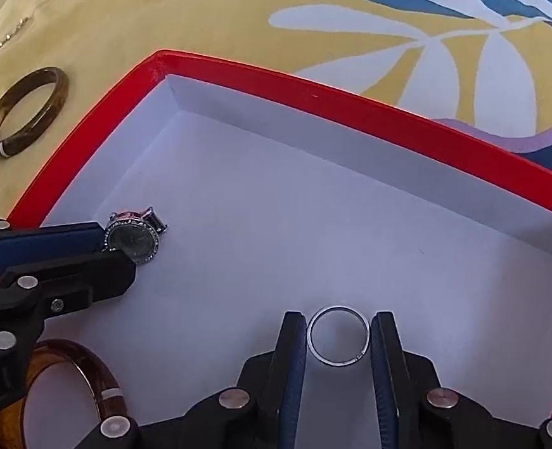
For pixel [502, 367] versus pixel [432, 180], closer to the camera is pixel [502, 367].
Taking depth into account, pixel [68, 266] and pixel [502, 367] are 5.8 inches apart.
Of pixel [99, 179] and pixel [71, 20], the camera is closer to pixel [99, 179].
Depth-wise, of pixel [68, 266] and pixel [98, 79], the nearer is pixel [68, 266].
